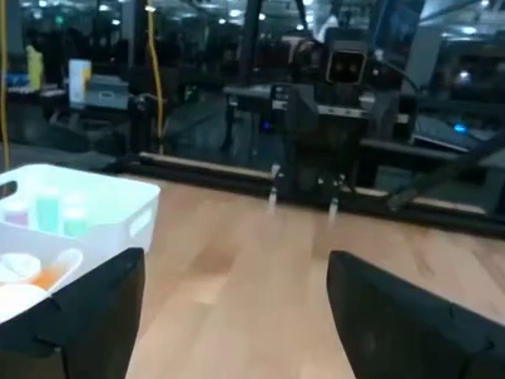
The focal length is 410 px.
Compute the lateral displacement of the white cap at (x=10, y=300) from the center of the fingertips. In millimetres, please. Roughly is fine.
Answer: 146 left
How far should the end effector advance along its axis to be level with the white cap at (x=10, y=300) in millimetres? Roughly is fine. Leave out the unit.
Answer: 147
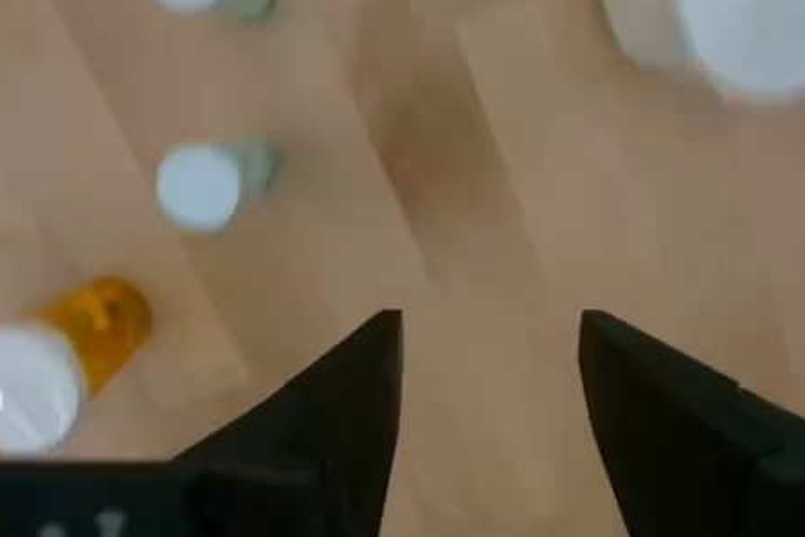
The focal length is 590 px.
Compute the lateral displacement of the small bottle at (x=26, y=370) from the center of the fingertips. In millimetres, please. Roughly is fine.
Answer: 137 left
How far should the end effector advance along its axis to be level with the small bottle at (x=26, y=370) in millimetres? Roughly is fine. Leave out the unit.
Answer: 57
